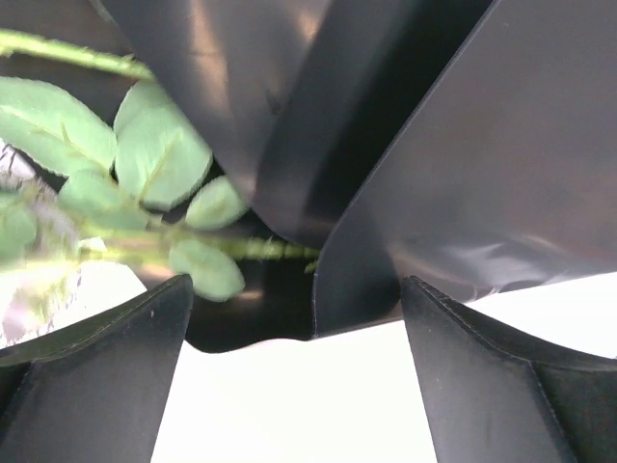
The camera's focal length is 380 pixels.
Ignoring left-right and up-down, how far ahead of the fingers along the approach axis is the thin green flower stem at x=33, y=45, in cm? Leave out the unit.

4.2

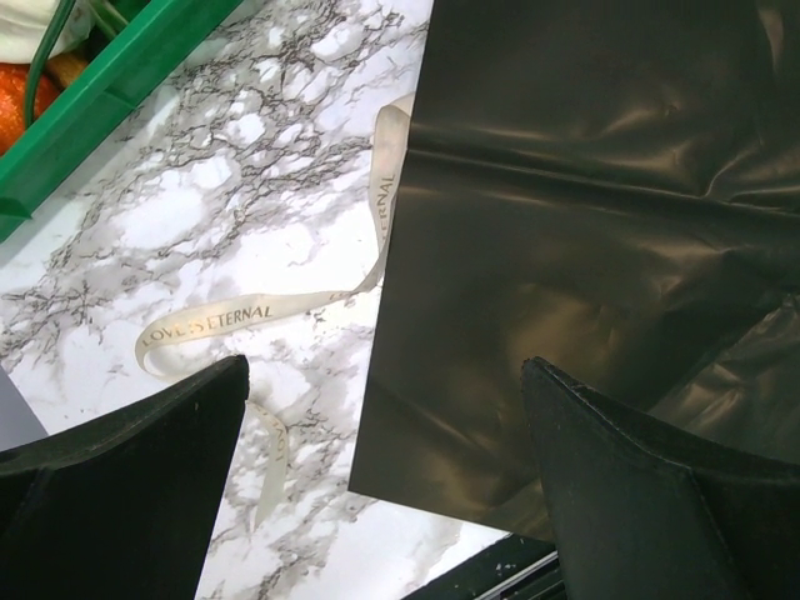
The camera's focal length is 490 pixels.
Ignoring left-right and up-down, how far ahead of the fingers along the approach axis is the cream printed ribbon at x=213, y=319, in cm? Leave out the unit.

15.4

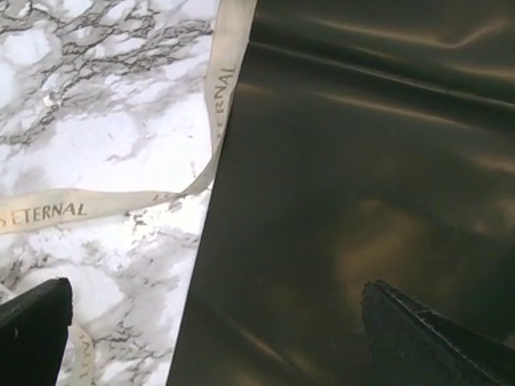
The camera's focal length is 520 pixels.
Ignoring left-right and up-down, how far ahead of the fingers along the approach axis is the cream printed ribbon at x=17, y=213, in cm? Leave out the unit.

15.4

